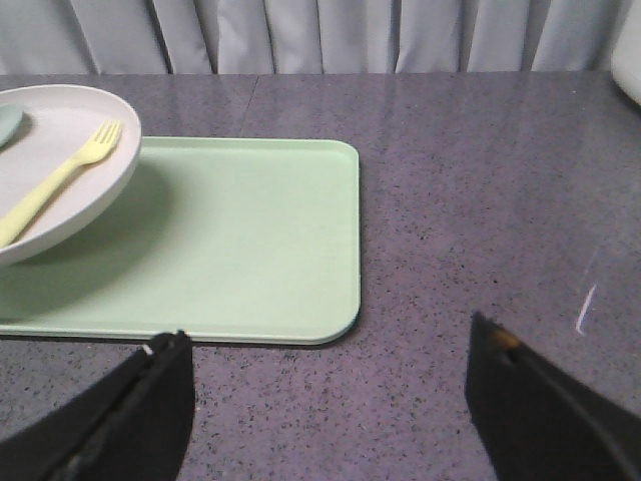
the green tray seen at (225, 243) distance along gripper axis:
286 mm
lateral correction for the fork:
left
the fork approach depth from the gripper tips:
337 mm
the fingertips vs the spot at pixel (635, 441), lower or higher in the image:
higher
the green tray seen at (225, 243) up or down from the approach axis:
down
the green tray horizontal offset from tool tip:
left by 82 mm
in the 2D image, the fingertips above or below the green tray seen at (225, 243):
below
